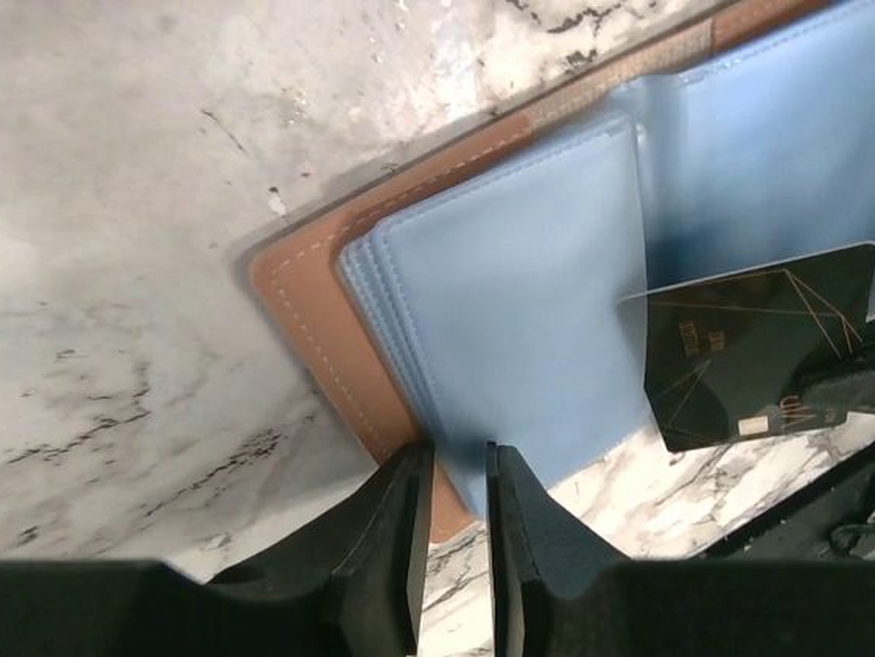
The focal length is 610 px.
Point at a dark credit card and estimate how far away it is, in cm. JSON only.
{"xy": [734, 338], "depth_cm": 15.3}
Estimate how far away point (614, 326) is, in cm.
14.6
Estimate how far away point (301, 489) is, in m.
0.144
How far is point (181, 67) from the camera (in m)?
0.087
